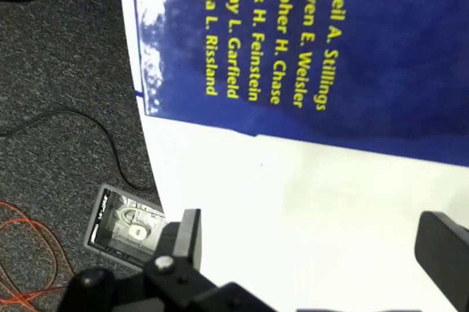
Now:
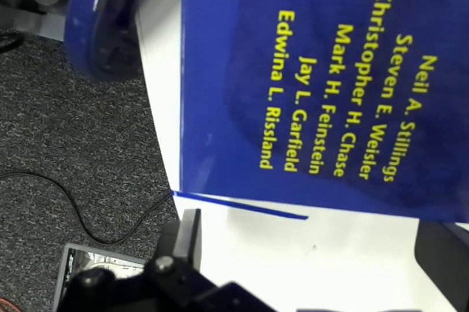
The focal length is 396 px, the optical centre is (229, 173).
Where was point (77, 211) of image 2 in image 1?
[115, 154]
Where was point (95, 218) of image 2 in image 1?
[131, 164]
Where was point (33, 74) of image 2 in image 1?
[92, 18]
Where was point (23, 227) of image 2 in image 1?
[67, 162]
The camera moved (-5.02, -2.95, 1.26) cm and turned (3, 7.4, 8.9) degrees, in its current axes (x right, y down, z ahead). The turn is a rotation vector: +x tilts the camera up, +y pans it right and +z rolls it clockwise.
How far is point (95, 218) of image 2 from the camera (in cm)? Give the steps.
Same point in image 1: (131, 164)
Lens distortion: small
Corrected for the turn = (131, 164) rotated by (-3, -7.4, -8.9) degrees = (76, 205)
Shift in x = 76 − 95 = -19 px
Pixels from centre = 76 − 229 = -153 px
Depth = (focal length × move right − pixels from centre × move ahead) / shift = (396 × (-5.02) − (-153) × 1.26) / (-19) = (-1987.92 − (-192.78)) / (-19) = -1795.14 / (-19) = 94.5 cm
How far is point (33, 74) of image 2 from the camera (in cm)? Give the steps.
Same point in image 1: (92, 18)
Lens distortion: small
Corrected for the turn = (92, 18) rotated by (-3, -7.4, -8.9) degrees = (13, 61)
Shift in x = 13 − 33 = -20 px
Pixels from centre = 13 − 229 = -216 px
Depth = (focal length × move right − pixels from centre × move ahead) / shift = (396 × (-5.02) − (-216) × 1.26) / (-20) = (-1987.92 − (-272.16)) / (-20) = -1715.76 / (-20) = 85.8 cm
